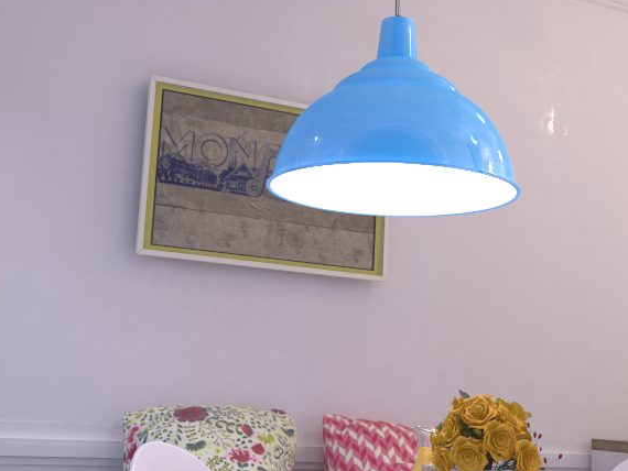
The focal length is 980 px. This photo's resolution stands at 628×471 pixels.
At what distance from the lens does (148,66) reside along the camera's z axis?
11.3 feet

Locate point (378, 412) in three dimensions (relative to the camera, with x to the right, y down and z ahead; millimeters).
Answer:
(242, 665, 3678)

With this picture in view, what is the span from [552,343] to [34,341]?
2119mm

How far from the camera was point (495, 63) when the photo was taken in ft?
13.6

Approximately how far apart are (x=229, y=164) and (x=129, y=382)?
0.83m

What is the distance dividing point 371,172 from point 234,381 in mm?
1265

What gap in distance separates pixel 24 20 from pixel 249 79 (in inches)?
32.4

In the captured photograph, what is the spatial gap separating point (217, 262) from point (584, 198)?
1.76 m

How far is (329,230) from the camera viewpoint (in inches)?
142

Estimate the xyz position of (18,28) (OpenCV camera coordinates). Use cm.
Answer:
(-99, -69, 326)

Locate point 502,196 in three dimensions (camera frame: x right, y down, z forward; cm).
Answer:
(44, -9, 226)

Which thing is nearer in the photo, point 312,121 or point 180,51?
point 312,121

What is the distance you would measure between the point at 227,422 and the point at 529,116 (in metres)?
1.95

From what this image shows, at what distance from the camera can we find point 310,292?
11.9ft

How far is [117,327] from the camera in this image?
3.28 m

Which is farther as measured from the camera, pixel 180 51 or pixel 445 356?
pixel 445 356

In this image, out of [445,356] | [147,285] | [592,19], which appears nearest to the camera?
[147,285]

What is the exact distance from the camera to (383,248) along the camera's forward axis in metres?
3.70

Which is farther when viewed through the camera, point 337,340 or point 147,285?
point 337,340

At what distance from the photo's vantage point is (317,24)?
378cm

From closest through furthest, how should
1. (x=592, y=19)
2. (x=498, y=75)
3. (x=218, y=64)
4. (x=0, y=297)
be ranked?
(x=0, y=297)
(x=218, y=64)
(x=498, y=75)
(x=592, y=19)

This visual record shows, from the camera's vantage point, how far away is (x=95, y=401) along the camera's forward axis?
321 centimetres

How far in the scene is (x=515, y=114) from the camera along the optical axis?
163 inches
